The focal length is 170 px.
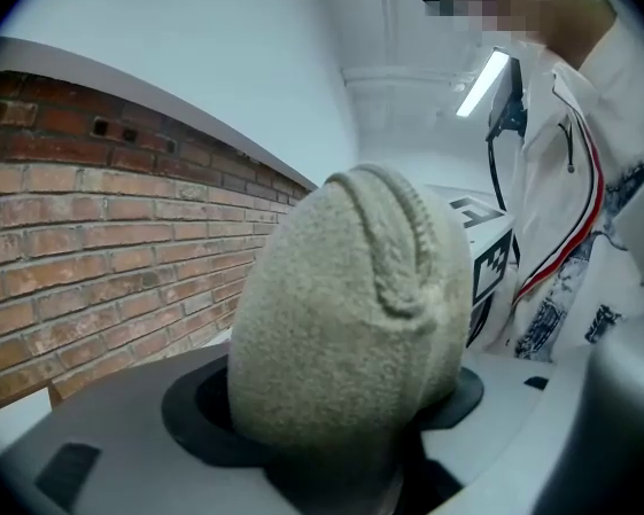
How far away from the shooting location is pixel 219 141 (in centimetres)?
47.3

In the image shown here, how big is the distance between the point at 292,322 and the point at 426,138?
325.9 cm

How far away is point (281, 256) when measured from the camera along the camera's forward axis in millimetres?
69

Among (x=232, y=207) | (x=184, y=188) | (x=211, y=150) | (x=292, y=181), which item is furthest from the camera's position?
(x=292, y=181)

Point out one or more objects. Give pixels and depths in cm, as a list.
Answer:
- case (349,324): 6.0 cm

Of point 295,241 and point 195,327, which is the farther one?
point 195,327

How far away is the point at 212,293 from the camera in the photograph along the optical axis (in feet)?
1.795

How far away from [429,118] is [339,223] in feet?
9.341

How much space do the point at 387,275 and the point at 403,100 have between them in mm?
2538

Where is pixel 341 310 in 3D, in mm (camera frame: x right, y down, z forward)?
(7, 19, 61)

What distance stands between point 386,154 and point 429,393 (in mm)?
3011

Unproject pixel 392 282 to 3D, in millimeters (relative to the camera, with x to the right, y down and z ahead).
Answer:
(25, 9, 60)

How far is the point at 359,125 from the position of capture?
222.7cm

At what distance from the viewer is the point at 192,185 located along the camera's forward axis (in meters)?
0.424

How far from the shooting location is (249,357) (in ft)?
0.216

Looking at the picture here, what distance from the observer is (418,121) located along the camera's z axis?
182.8 centimetres

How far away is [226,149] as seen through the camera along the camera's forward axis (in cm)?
51.0

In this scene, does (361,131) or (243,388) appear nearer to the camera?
(243,388)
